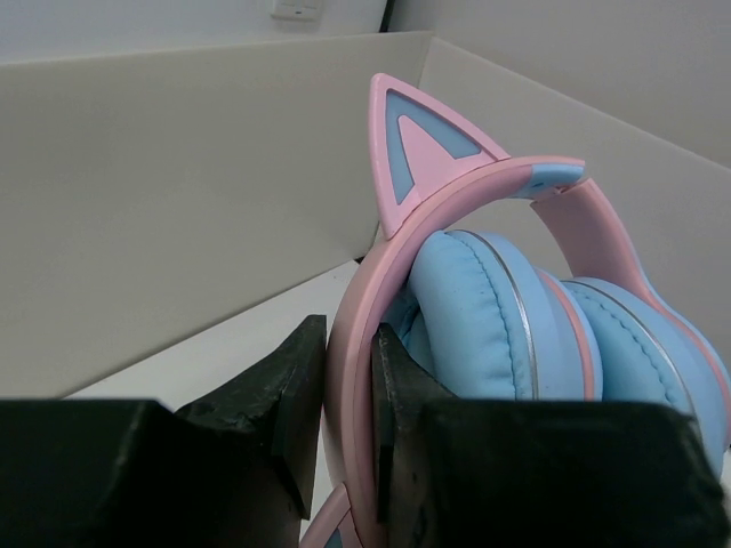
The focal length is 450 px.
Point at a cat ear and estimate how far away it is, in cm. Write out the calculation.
Location: (425, 145)
Opposite edges: (371, 85), (441, 188)
Apparent size = sqrt((441 - 371)^2 + (188 - 85)^2) = 125 px
Physical size: about 3.9 cm
Depth = focal length * physical size / apparent size = 450 * 3.9 / 125 = 14.0 cm
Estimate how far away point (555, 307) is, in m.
0.126
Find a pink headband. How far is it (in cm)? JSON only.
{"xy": [450, 185], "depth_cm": 14.0}
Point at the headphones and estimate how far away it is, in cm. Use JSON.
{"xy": [498, 330], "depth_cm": 11.3}
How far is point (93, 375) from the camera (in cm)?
72.1
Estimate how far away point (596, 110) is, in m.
0.720
